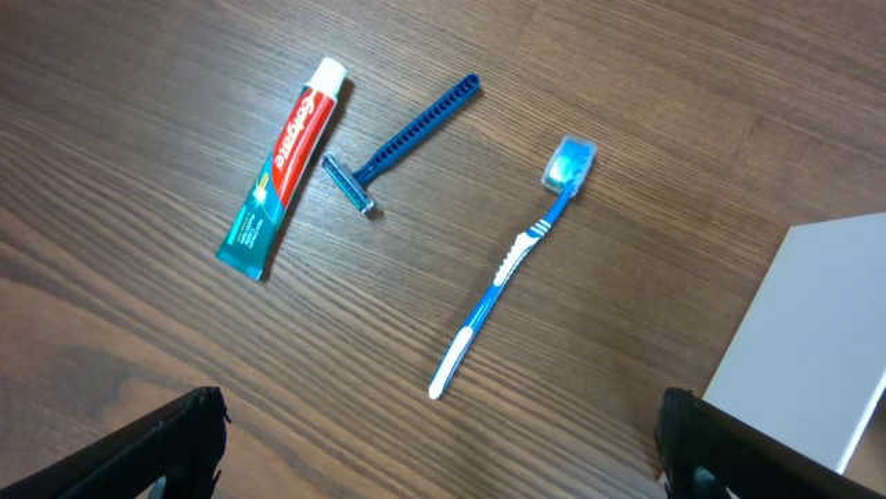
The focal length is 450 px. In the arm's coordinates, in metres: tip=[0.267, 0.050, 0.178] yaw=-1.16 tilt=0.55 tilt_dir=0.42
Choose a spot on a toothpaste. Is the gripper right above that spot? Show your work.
Toothpaste: pixel (244, 250)
Going straight down, the gripper lands at: (444, 333)
Gap right in the image: about -0.125 m
Gap up in the image: about 0.051 m
Image right, in the arm's axes = (cos(yaw), sin(yaw)) = (cos(-1.16), sin(-1.16)) = (0.399, -0.917)
Image up, in the arm's axes = (-sin(yaw), cos(yaw)) = (0.917, 0.399)
Move = gap right * image right + gap up * image up = -0.125 * (0.399, -0.917) + 0.051 * (0.917, 0.399) = (-0.003, 0.135) m
New position = tip + move = (0.267, 0.050) + (-0.003, 0.135) = (0.264, 0.185) m
Distance to move = sqrt((-0.003)^2 + 0.135^2) = 0.135 m
Lined up (within 0.02 m)? 0.135 >= 0.02, so no
